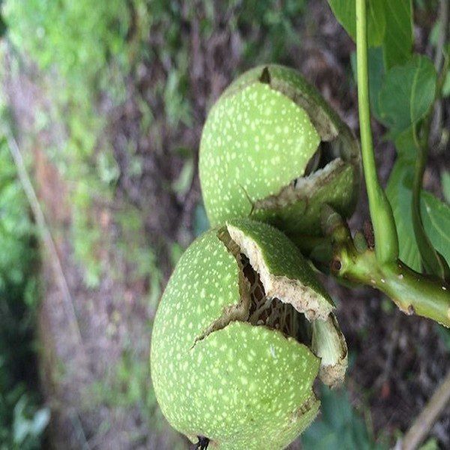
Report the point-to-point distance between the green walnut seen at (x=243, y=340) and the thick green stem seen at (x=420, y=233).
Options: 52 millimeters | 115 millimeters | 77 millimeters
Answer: 52 millimeters
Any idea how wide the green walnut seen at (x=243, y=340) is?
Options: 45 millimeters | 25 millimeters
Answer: 45 millimeters
